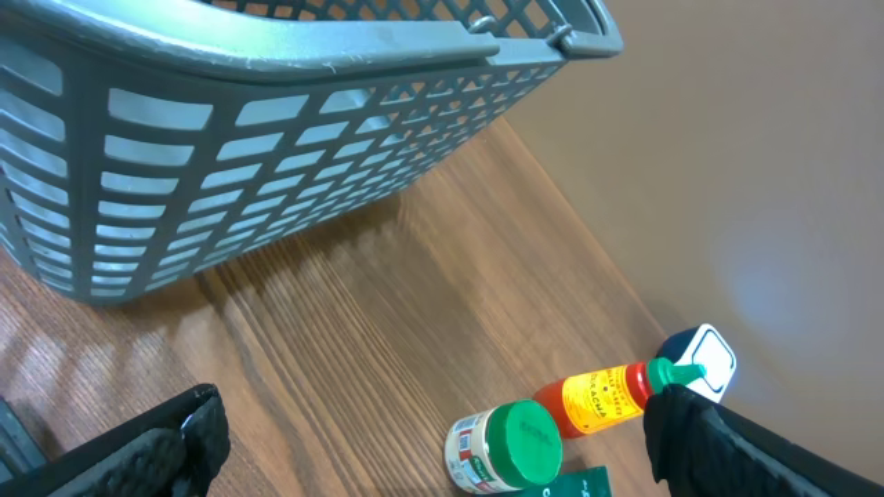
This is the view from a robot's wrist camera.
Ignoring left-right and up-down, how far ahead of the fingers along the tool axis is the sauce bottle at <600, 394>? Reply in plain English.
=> Around 10.3 inches forward.
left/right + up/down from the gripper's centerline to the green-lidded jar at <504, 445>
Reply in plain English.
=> Jog 1.9 inches right and 8.5 inches down.
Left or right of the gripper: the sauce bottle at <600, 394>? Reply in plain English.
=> Right!
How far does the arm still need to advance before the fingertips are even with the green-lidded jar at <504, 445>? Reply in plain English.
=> Looks like 6.8 inches.
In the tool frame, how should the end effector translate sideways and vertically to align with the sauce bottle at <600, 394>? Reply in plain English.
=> Shift 6.0 inches right and 9.8 inches down.
